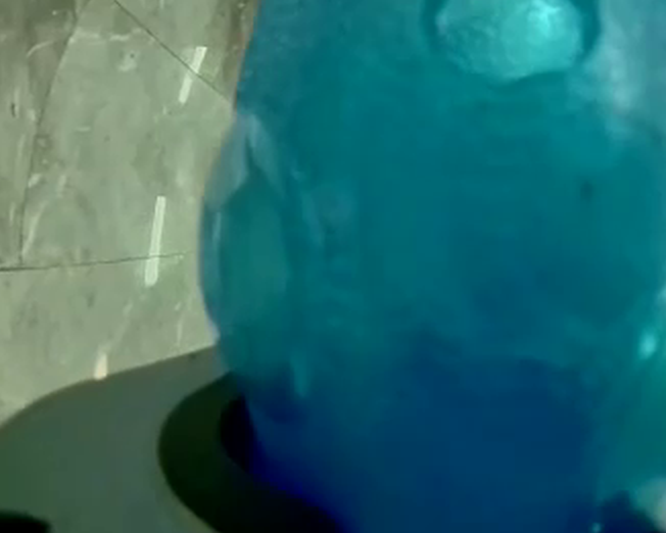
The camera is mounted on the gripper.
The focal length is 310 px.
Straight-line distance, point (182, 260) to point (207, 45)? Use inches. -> 19.6 in.
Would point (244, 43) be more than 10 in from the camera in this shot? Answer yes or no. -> Yes.
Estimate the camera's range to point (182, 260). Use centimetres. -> 79.8 cm.
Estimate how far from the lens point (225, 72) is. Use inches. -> 28.9 in.
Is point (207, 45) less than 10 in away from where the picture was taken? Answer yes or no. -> No.
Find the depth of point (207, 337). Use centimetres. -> 96.2 cm.
